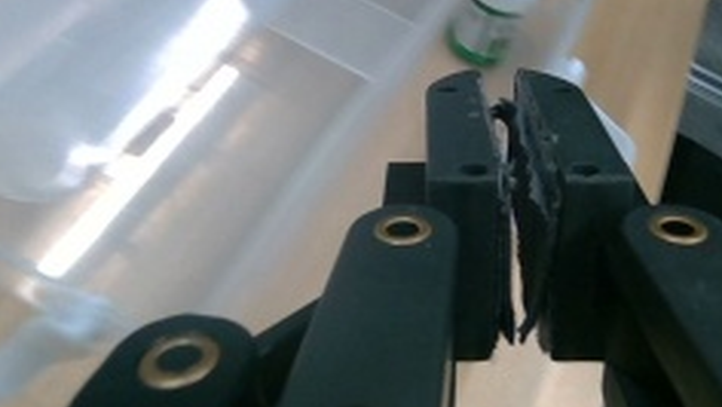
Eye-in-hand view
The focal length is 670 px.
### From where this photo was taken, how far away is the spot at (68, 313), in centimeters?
The spot at (68, 313) sits about 27.4 centimeters away.

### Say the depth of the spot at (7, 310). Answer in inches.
Close to 10.7 inches.

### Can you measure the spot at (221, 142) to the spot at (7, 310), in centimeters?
About 10.7 centimeters apart.

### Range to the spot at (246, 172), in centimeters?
Somewhere near 31.4 centimeters.

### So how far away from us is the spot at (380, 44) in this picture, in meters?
About 0.366 meters.

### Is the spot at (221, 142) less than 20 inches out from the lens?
Yes.

